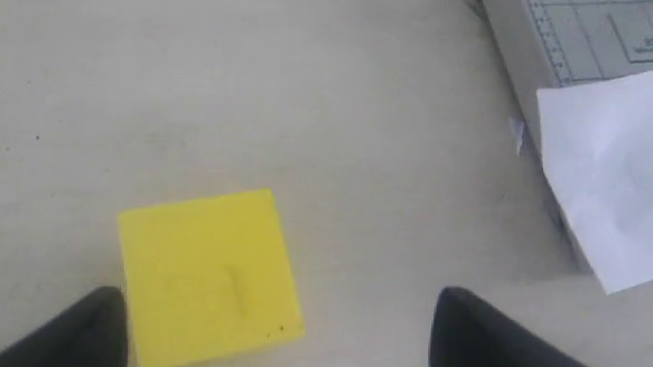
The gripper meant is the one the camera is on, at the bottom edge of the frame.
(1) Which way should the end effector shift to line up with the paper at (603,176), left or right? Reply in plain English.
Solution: To reach the paper, the hand has to go right.
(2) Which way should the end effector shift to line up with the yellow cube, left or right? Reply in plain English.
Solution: To reach the yellow cube, the hand has to go left.
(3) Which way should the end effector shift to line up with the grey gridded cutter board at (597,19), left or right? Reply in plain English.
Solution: To reach the grey gridded cutter board, the hand has to go right.
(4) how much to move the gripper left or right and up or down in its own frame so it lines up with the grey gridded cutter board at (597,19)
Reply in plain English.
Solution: To center the grey gridded cutter board at (597,19) on the tool axis, the gripper moves 6.8 inches right and 2.4 inches up.
